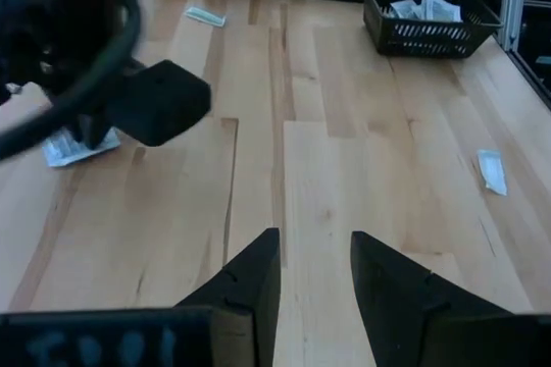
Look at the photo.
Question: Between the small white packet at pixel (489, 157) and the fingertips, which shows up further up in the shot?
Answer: the small white packet at pixel (489, 157)

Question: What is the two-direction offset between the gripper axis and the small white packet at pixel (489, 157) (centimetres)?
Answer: right by 18.8 cm and down by 2.9 cm

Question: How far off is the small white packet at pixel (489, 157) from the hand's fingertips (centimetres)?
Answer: 29.2 cm

